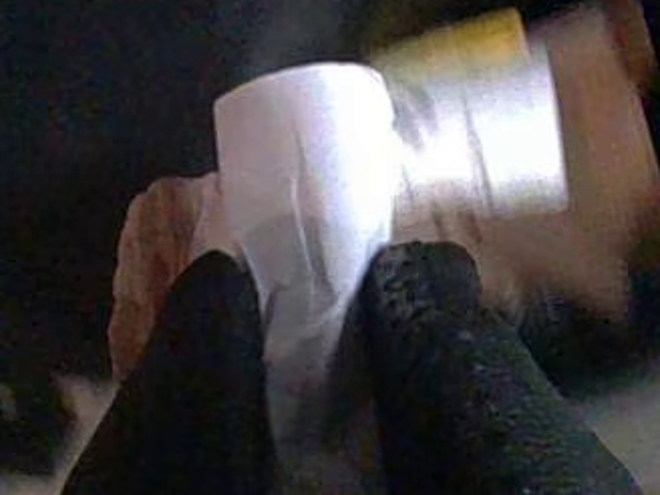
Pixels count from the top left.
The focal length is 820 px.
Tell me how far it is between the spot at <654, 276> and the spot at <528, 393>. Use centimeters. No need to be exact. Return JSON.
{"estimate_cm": 39}

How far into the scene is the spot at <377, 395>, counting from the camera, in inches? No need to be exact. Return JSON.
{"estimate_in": 3}

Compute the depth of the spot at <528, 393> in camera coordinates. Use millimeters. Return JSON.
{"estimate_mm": 68}

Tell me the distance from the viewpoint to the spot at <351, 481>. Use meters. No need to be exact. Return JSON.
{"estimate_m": 0.08}

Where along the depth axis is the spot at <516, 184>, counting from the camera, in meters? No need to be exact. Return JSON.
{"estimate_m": 0.44}

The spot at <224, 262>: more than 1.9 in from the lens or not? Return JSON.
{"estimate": true}

